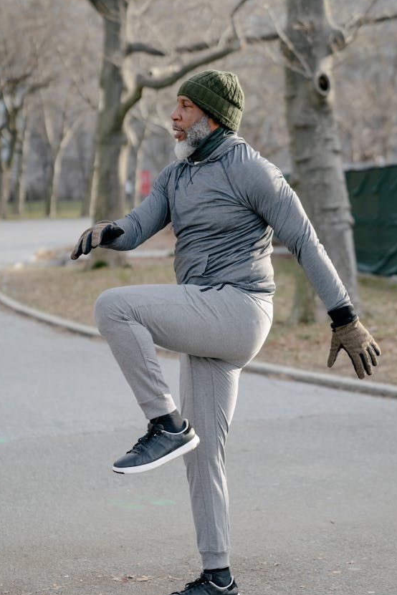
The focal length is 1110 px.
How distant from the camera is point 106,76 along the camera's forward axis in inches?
852

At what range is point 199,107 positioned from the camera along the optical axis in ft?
13.4

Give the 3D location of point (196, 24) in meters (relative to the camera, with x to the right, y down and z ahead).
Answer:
(-0.05, -7.70, 31.45)

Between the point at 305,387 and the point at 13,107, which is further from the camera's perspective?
the point at 13,107

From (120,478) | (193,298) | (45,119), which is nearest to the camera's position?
(193,298)

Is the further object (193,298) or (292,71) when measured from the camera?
(292,71)

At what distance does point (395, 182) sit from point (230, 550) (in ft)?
48.7

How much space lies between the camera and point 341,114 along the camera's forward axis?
5054cm

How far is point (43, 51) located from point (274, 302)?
106 feet

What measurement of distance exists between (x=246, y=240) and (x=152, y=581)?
1469 mm

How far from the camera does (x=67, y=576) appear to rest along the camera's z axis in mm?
4564

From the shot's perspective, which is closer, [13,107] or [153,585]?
[153,585]

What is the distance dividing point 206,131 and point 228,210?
311mm

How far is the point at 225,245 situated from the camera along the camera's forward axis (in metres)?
4.05

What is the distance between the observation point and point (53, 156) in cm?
5863

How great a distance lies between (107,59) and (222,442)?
59.3 feet

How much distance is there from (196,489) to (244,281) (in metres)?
0.81

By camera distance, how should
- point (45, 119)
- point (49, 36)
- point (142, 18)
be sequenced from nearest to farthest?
1. point (142, 18)
2. point (49, 36)
3. point (45, 119)

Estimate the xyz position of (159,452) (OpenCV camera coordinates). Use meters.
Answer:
(-0.13, 0.54, 3.81)

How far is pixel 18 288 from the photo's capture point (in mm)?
18929

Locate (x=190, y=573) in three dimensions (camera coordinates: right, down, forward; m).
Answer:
(-0.03, 1.15, 4.59)

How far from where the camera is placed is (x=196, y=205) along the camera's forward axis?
159 inches

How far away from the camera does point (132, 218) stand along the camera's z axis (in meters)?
4.22
